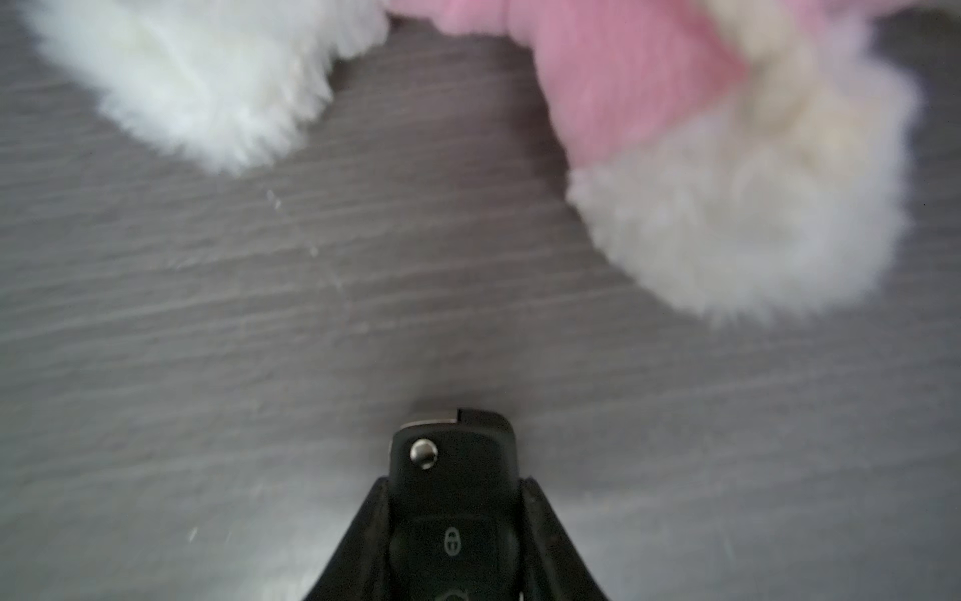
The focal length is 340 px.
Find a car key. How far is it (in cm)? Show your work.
Pixel: (455, 479)
Edge pixels: (391, 505), (519, 505)
Span in pixels = 519 - 391 = 128 px
Real span ≈ 2.9 cm
Depth = focal length × real span / span in pixels = 340 × 2.9 / 128 = 7.7 cm
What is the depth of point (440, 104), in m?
0.10
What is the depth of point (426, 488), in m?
0.08
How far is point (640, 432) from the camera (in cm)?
10.7
